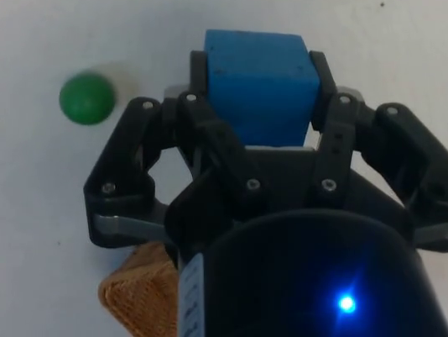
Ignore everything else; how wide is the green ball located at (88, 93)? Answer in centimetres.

Best guess: 4.3 cm.

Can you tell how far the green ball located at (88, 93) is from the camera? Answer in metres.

It's roughly 0.400 m from the lens.

